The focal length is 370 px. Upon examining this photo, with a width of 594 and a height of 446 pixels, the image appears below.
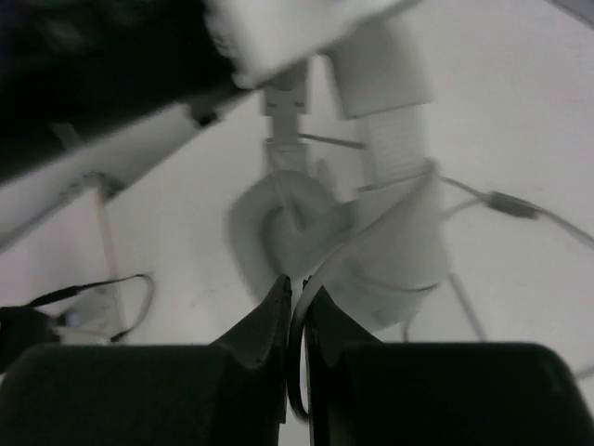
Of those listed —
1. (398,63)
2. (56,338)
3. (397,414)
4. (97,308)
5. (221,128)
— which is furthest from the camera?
(221,128)

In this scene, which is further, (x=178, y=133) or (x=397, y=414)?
(x=178, y=133)

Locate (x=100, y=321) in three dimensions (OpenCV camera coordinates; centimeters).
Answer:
(-28.1, 13.4, 50.6)

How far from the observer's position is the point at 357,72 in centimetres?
15.4

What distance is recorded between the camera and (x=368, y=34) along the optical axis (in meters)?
0.158

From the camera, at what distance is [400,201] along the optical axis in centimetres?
16.3

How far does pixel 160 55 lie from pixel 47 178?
2.271ft

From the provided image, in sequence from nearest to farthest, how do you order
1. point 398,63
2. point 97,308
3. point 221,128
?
point 398,63 < point 97,308 < point 221,128

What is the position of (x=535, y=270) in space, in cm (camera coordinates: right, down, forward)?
(22.0, 4.3, 34.1)

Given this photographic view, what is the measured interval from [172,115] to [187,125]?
3.6 centimetres

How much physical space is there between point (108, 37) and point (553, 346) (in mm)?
384

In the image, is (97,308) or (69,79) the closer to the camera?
(69,79)

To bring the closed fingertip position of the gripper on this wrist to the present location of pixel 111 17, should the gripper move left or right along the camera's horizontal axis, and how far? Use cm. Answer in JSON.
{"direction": "left", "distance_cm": 5.7}

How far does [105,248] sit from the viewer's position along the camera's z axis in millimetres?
577

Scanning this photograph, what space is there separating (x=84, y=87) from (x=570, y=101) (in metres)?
0.451

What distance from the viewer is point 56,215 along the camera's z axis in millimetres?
659

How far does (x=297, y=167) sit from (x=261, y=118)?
1.006 feet

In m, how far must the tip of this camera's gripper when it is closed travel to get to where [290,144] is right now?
0.153

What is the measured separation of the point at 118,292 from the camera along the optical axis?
541 mm

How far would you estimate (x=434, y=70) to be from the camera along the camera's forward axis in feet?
1.509

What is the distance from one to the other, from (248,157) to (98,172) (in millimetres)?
334

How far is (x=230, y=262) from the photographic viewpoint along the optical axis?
48.2 cm

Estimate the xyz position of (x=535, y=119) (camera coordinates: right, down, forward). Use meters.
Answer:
(0.253, -0.114, 0.389)

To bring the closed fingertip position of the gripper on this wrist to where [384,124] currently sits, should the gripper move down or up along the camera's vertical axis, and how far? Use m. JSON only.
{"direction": "up", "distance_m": 0.065}

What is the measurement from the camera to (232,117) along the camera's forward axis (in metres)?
0.579

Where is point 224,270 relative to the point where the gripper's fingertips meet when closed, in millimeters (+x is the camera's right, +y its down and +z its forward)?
(-100, 36, 332)

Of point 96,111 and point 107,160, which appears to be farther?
point 107,160
